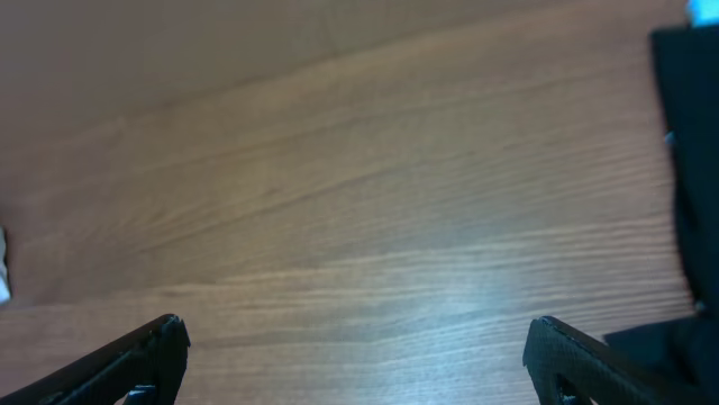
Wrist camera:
The camera sees the black garment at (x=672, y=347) at a depth of 0.288 m.
The lateral correction needed for the black garment is to the right.
As shown by the wrist cam, the gripper reaches the black garment in aim by moving down.
